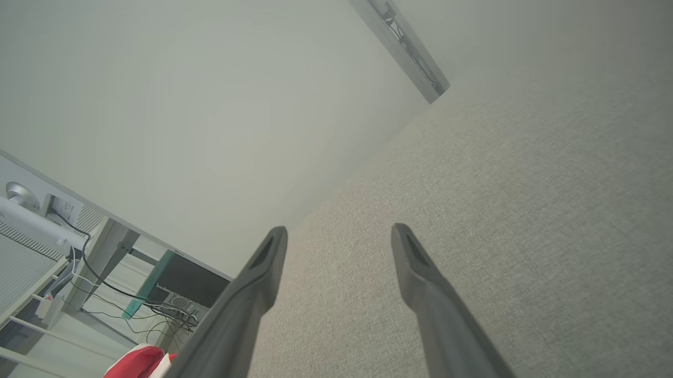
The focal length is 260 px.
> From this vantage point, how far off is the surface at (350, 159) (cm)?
77.7
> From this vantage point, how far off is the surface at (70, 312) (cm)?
113.5
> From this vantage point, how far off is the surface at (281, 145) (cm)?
74.5
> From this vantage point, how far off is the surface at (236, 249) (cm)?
94.0
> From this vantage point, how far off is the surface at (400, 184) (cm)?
32.8
